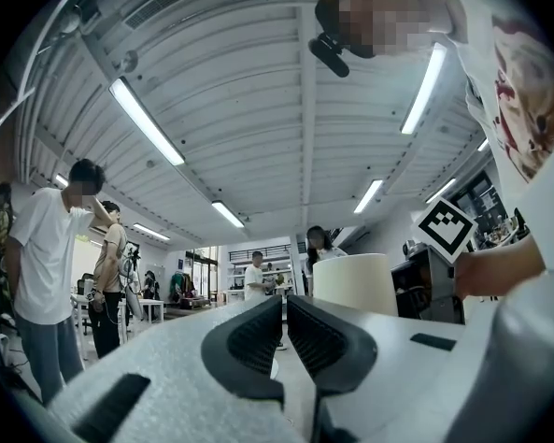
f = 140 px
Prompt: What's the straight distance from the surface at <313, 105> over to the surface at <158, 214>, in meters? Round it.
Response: 4.23m.

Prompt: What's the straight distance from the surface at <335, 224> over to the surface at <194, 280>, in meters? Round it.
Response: 6.27m.

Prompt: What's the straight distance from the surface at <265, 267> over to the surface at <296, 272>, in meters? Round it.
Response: 0.94m.

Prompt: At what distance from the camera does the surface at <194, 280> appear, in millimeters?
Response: 5505mm.

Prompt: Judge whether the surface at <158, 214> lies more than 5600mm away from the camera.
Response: No.

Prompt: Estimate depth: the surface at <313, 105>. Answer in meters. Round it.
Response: 1.32m.

